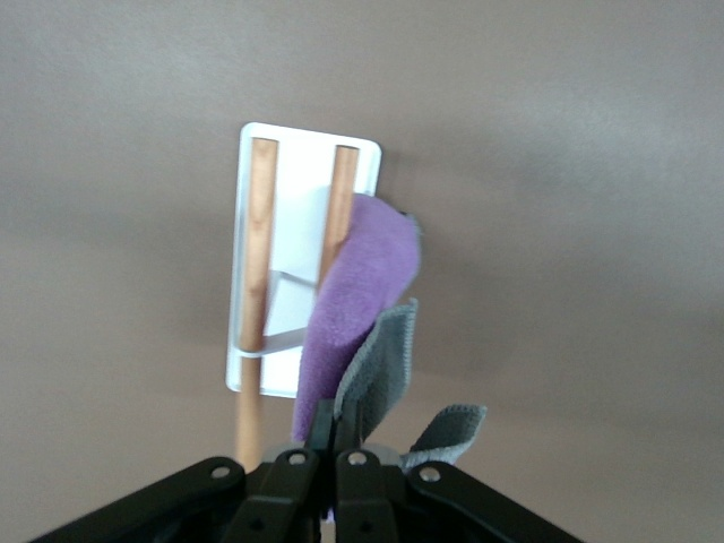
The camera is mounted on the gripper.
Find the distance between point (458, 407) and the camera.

approx. 19.1 centimetres

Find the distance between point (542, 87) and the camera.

approx. 33.3 centimetres

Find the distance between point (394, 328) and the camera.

approx. 17.3 centimetres

